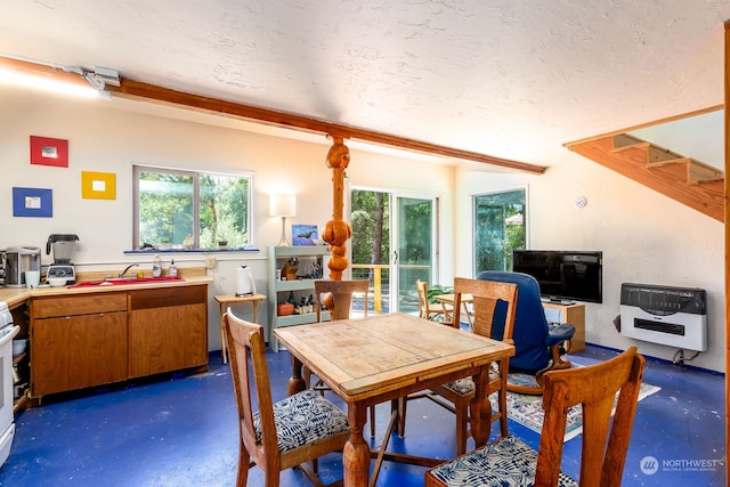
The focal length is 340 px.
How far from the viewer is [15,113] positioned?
299 centimetres

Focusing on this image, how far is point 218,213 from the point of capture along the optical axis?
400 centimetres

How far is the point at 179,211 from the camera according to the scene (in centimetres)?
378

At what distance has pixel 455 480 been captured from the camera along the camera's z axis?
1177 millimetres

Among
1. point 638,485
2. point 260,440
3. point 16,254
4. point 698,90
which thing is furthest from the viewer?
point 16,254

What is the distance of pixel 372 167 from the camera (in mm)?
5016

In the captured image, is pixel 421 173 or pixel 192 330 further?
pixel 421 173

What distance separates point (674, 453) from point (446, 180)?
14.7 feet

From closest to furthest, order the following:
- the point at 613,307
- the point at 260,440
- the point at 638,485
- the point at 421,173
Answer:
the point at 260,440 < the point at 638,485 < the point at 613,307 < the point at 421,173

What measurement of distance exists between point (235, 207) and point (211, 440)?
262 centimetres

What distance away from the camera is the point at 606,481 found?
105 cm

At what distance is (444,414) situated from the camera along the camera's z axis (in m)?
2.54

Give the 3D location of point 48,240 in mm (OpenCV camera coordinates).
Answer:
(-2857, -31, 3078)

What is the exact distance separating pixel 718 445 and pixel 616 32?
255cm

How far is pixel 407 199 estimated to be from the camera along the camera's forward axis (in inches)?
217

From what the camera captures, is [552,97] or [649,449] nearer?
[649,449]

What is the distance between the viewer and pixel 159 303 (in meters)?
3.07

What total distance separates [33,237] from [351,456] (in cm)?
354

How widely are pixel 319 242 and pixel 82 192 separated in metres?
2.44

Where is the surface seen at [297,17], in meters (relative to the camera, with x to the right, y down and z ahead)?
(-0.33, -1.09, 1.64)

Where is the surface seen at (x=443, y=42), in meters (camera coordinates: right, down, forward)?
(0.42, -1.08, 1.84)

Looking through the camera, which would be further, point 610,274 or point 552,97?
point 610,274

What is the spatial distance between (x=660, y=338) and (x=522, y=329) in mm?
1853
